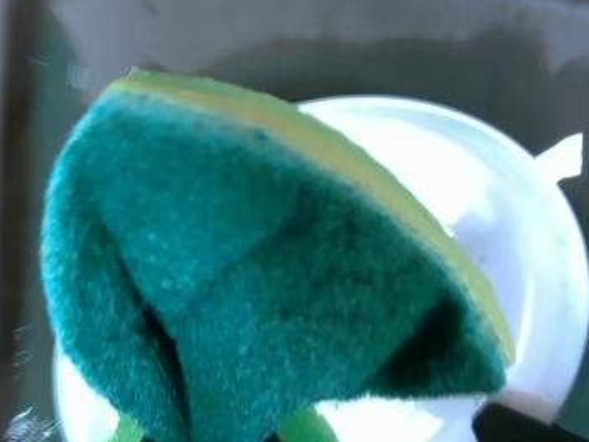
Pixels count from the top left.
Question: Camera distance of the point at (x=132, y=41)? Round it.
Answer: 6 inches.

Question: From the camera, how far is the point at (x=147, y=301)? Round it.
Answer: 3 inches.

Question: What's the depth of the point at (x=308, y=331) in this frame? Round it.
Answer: 3 inches.

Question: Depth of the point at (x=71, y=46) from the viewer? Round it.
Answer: 6 inches.

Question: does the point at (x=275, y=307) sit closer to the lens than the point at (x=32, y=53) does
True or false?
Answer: True.

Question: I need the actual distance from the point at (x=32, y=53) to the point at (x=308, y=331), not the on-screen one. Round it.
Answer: 5 inches.

